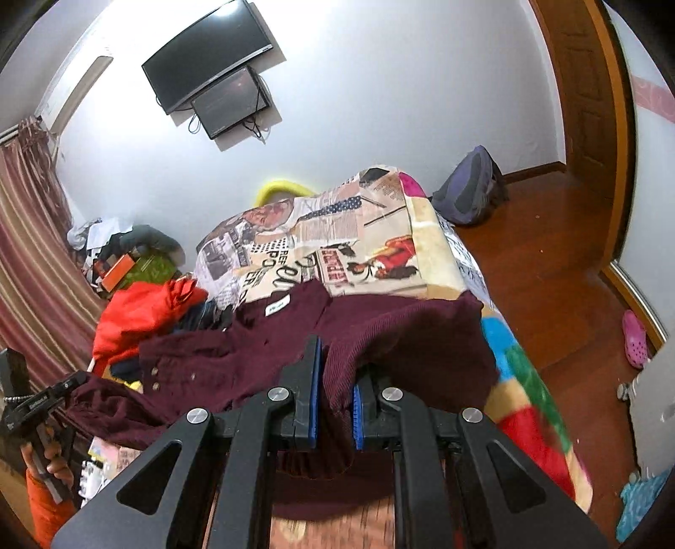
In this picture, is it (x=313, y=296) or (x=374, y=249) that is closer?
(x=313, y=296)

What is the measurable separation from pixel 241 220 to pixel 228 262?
0.191 m

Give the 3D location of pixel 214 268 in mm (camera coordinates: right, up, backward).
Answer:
(-354, 36, -750)

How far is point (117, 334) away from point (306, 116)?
135.5cm

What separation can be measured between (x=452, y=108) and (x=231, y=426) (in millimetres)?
1703

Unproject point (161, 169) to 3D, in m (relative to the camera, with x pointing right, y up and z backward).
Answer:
(-1.100, 0.729, -1.345)

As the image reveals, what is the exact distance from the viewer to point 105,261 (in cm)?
126.3

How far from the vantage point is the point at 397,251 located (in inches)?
23.58

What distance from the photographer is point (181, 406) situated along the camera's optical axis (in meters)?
0.275

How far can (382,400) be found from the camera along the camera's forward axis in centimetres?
7.4

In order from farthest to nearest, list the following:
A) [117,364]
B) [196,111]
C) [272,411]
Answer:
[196,111] → [117,364] → [272,411]

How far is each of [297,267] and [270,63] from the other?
1.240m

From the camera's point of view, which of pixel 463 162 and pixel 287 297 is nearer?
pixel 287 297

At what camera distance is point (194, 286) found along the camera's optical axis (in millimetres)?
550

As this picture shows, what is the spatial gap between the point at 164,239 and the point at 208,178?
0.557 m

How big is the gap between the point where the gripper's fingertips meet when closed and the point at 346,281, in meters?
0.415

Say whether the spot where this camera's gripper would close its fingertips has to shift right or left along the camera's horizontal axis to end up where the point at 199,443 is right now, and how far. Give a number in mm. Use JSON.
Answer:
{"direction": "left", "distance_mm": 34}

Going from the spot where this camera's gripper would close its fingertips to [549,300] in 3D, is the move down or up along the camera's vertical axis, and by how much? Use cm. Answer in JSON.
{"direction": "down", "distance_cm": 4.6}

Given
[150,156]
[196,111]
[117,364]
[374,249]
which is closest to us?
[117,364]

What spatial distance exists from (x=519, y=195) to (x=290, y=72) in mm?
1551

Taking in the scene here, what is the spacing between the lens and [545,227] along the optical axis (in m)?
1.009

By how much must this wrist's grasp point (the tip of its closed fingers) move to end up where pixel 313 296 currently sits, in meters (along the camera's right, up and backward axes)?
(-0.026, 0.011, -0.288)

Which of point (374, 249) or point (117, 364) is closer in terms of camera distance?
point (117, 364)

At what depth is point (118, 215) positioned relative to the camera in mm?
1504

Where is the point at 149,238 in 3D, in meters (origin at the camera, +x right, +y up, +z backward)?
(-1.237, 0.284, -1.475)

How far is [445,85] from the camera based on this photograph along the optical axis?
108.0 cm

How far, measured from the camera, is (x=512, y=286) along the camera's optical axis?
0.896m
